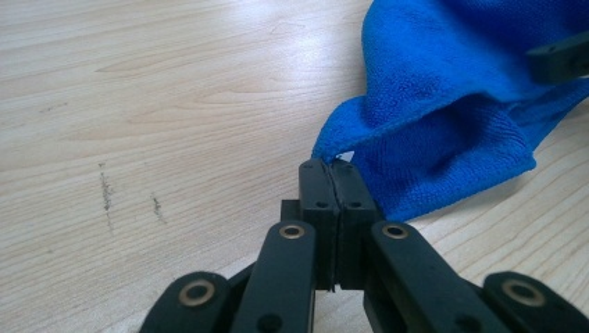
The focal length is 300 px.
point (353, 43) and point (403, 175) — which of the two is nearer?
point (403, 175)

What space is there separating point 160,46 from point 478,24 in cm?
22.1

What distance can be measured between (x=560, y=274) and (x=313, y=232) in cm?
14.0

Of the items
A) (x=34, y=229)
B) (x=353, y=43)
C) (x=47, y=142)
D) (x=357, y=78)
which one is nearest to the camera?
(x=34, y=229)

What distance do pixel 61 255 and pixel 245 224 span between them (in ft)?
0.256

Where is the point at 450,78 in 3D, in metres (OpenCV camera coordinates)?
(0.080, -0.045, 0.153)

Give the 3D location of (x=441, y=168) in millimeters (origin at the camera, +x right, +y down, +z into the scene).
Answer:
(72, 1, 149)

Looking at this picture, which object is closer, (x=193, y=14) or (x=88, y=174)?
(x=88, y=174)

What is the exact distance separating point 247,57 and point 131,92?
0.081 meters

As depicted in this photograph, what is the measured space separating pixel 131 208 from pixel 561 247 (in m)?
0.209

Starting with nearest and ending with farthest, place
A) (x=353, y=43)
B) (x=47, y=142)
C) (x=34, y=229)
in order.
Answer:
(x=34, y=229)
(x=47, y=142)
(x=353, y=43)

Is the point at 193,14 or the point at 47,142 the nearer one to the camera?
the point at 47,142

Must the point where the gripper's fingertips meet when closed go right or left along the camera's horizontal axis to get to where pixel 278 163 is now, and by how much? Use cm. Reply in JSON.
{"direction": "left", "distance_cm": 1.9}

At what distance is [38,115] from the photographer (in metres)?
0.171

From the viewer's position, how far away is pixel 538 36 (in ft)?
0.612

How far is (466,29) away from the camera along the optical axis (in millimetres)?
201

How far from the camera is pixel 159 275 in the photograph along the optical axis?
126 millimetres

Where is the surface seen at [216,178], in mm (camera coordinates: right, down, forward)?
(-41, 6, 155)

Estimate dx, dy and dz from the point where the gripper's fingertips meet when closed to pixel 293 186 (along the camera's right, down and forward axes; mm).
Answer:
(-10, 3, 42)

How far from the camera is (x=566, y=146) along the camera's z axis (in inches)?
7.38

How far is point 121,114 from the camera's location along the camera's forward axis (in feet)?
0.579

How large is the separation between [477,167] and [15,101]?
25.5 cm

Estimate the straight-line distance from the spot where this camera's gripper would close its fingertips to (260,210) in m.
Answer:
0.045

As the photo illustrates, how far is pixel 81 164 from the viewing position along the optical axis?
154 mm

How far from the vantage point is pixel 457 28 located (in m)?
0.200

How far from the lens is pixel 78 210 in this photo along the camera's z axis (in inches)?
5.51

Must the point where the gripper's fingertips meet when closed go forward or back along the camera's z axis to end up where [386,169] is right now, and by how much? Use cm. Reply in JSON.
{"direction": "forward", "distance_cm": 3.5}
